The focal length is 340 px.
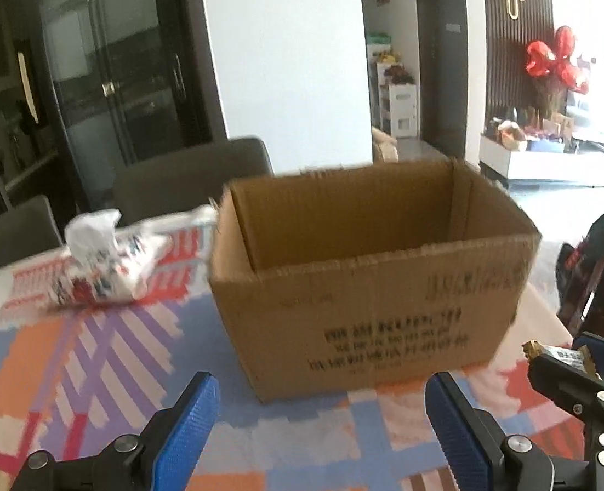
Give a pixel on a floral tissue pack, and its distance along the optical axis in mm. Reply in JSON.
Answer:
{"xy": [112, 267], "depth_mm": 412}

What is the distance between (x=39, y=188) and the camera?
1.840 meters

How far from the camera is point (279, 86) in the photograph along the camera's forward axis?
1.224m

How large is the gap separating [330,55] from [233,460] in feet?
4.381

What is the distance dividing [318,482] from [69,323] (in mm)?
422

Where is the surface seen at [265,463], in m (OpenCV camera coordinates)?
(-0.032, 0.172, 0.228)

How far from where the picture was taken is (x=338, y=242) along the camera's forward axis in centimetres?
35.2

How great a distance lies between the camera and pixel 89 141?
51.94 inches

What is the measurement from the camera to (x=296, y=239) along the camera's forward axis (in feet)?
1.136

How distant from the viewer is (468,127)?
2.344 meters

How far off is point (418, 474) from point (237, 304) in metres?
0.186

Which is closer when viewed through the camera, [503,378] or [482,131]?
[503,378]

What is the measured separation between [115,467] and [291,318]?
159 millimetres

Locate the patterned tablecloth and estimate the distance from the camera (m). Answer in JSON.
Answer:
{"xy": [69, 365], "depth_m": 0.340}

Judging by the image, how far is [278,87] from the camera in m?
1.227

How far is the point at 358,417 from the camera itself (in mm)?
252

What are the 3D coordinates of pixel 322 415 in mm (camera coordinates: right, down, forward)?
(16, 144, 260)

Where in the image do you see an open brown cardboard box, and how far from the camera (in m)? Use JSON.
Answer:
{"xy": [370, 293], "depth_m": 0.204}

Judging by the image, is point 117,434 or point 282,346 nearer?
point 282,346

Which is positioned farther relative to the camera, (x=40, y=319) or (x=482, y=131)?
(x=482, y=131)
